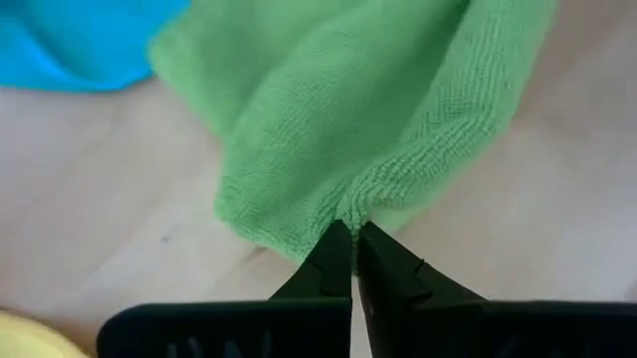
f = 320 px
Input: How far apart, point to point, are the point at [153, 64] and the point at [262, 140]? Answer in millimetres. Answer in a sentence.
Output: The direct distance between the point at [153, 64] and the point at [262, 140] works out to 64 millimetres.
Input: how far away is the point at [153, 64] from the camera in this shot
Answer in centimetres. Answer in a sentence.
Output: Looking through the camera, the point at [153, 64] is about 14.9 centimetres away.
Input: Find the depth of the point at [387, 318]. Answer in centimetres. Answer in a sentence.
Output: The point at [387, 318] appears at a camera distance of 6.8 centimetres.
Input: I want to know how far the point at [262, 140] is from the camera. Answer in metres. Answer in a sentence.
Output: Seen from the camera, the point at [262, 140] lies at a depth of 0.142 metres.
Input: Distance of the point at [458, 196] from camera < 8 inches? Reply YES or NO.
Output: YES
